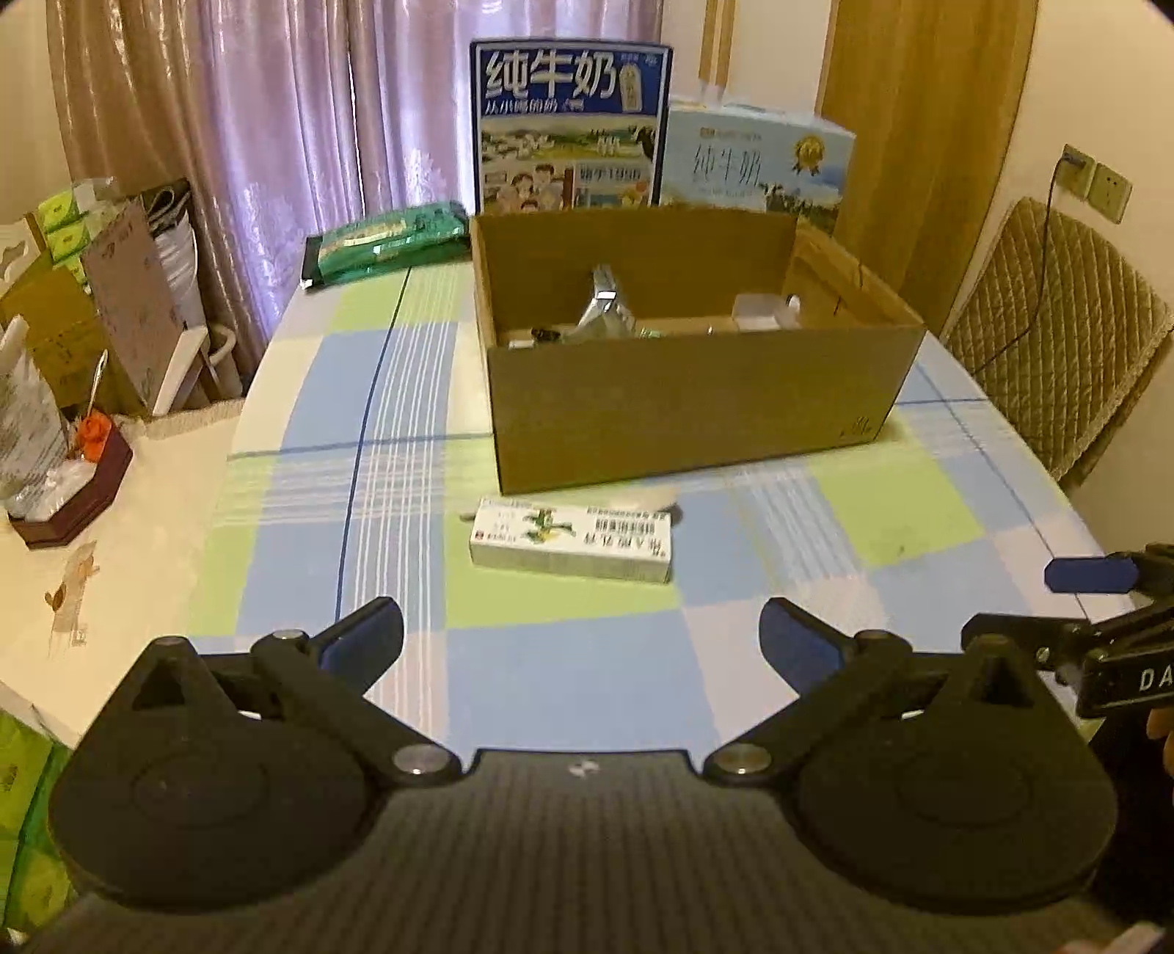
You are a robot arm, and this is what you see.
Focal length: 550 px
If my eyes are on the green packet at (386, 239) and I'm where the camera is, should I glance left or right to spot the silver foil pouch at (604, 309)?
Right
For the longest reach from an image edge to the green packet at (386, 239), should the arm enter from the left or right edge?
Right
